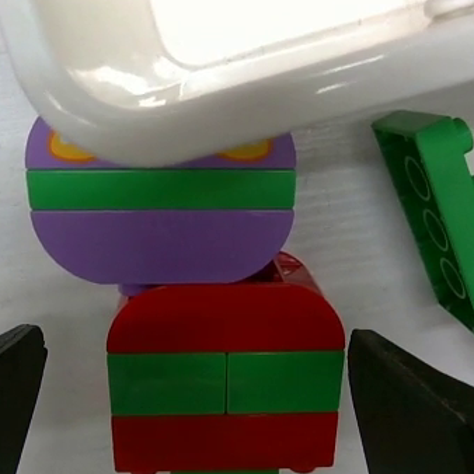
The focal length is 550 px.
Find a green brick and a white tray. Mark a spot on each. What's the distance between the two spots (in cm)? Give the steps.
Green brick: pixel (153, 384), depth ≈ 14.8 cm
White tray: pixel (161, 49), depth ≈ 14.6 cm
Gap across the image ≈ 8.9 cm
Depth gap = 14.8 − 14.6 = 0.2 cm
Distance = √(gap across the image² + depth gap²) = √(8.9² + 0.2²) = 8.9 cm
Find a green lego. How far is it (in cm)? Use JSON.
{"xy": [424, 147], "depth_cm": 13.0}
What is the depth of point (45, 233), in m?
0.133
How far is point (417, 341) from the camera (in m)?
0.182
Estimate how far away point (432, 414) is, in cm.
9.1
